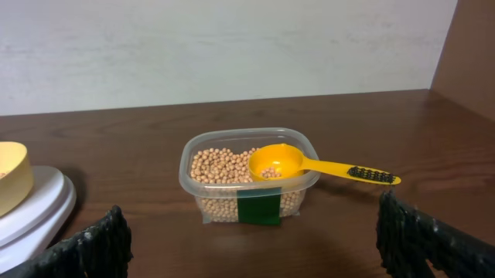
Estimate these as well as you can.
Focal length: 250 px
> how much left or right till im lined up with the white scale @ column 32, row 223
I need it in millimetres. Leave out the unit. Use signs: + is right.
-226
> Which is more near to the fingers, the pale yellow bowl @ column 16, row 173 or the yellow scoop @ column 281, row 157?
yellow scoop
